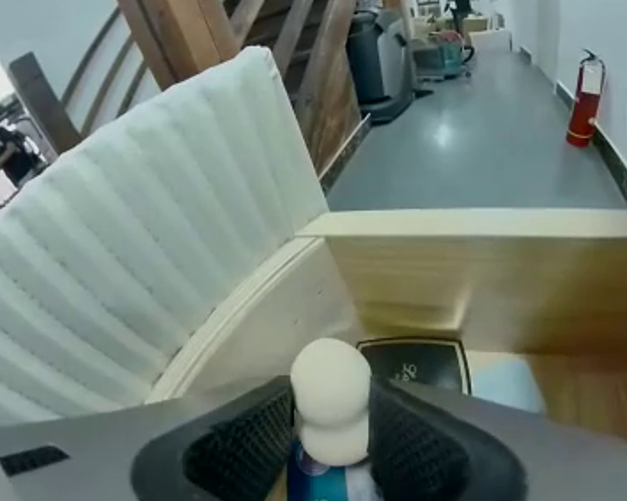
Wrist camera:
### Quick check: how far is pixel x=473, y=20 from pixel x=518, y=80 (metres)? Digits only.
3.097

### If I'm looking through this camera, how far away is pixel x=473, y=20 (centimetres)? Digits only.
340.7

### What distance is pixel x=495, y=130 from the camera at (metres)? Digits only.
1.346

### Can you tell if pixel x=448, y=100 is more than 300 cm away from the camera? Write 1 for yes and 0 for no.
0

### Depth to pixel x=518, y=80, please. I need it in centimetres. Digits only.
186.2

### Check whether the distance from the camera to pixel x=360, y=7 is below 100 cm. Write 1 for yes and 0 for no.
0

